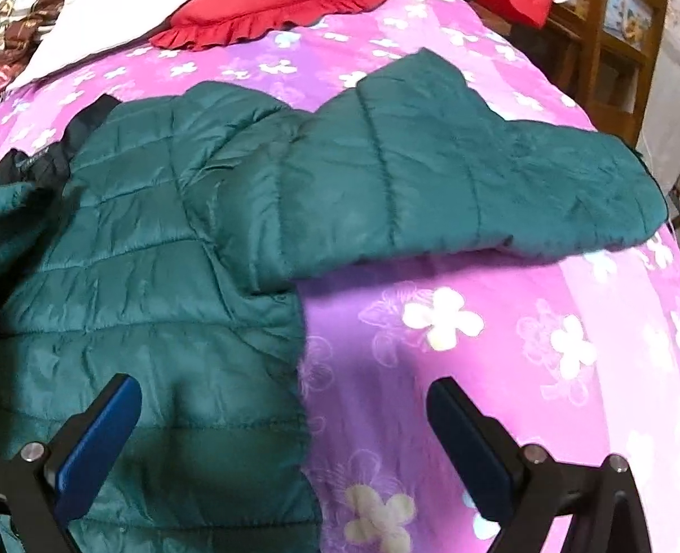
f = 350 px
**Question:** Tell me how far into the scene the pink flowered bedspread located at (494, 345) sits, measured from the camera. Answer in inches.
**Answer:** about 7.1 in

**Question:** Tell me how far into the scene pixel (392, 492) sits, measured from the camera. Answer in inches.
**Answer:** about 5.4 in

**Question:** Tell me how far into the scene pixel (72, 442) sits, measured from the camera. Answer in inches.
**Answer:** about 2.3 in

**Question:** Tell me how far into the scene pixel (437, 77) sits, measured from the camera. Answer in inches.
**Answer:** about 7.4 in

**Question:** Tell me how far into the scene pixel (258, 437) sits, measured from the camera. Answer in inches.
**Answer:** about 5.0 in

